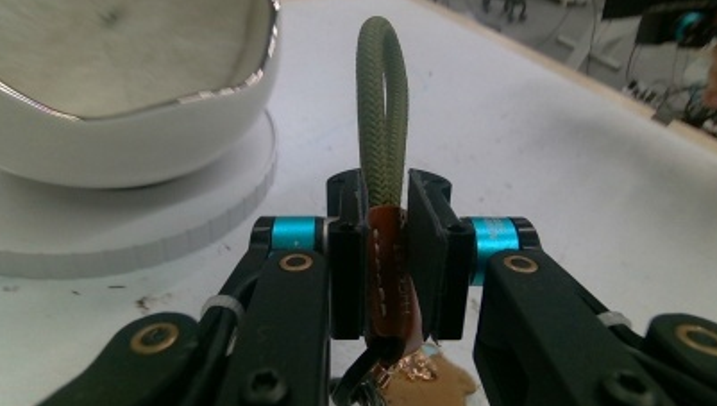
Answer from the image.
Point (449, 238) or the tan tag located at (430, 394): which one is nearer the camera?
point (449, 238)
Is point (235, 20) at less than 8 centimeters from the camera? Reply YES or NO.
NO
What is the depth value of point (453, 59)?
41.0 centimeters
How far is point (419, 8) from me, looking through this camera?
51.9 centimeters
Roughly how far is the tan tag located at (430, 394) from point (235, 20) in the actual scene?
18.5 centimeters
Let me know the depth of point (215, 315).
6.6 centimeters
What's the z-distance of point (224, 172) from the camera?
19.1 centimeters
